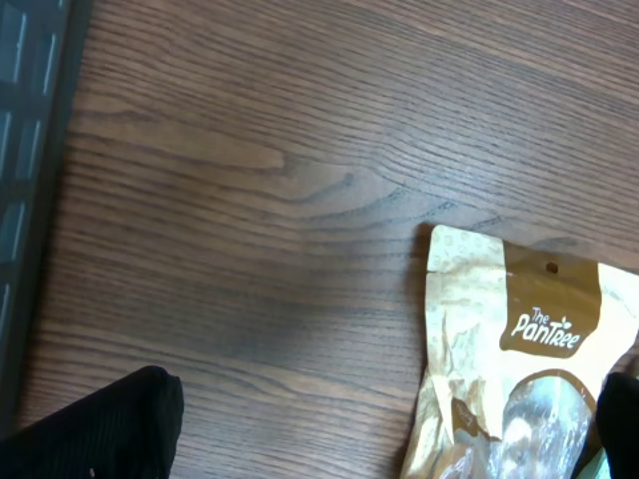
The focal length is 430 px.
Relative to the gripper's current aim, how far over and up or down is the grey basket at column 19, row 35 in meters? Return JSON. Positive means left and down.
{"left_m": 0.134, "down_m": -0.071}

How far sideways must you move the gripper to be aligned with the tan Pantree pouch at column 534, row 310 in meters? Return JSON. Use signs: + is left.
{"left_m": -0.082}

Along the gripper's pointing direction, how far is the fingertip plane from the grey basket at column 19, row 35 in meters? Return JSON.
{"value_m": 0.105}

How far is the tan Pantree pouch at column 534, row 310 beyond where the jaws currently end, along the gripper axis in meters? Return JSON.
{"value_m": 0.124}

